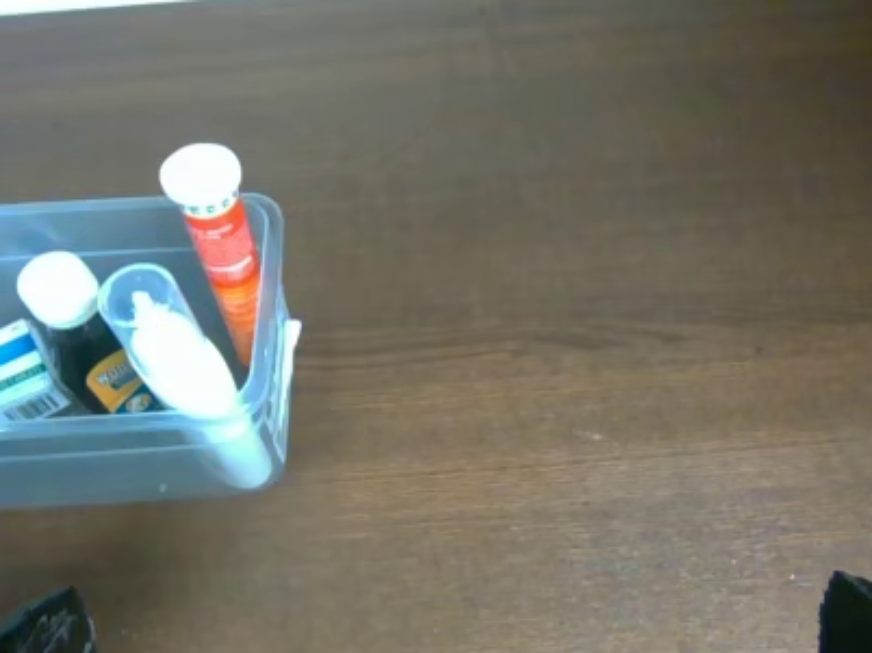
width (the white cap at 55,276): 1.4 inches.
